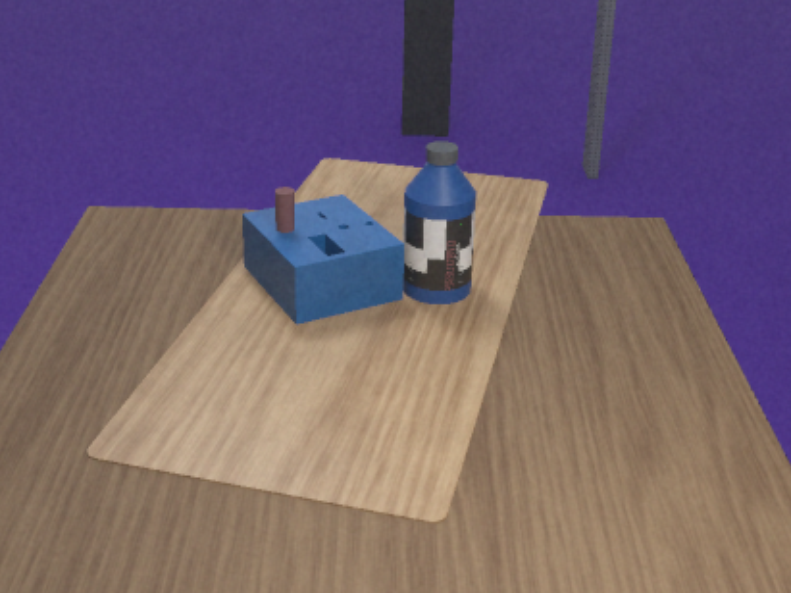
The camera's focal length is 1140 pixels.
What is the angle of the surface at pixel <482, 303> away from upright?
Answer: around 90 degrees
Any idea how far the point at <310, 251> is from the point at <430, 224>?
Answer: around 115 mm
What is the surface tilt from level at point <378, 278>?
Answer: around 90 degrees
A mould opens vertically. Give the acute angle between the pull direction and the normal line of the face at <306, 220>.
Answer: around 0 degrees
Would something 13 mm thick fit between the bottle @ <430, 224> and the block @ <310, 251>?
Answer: no
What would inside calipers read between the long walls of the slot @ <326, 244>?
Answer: around 19 mm
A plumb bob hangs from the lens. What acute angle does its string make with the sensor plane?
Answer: around 28 degrees
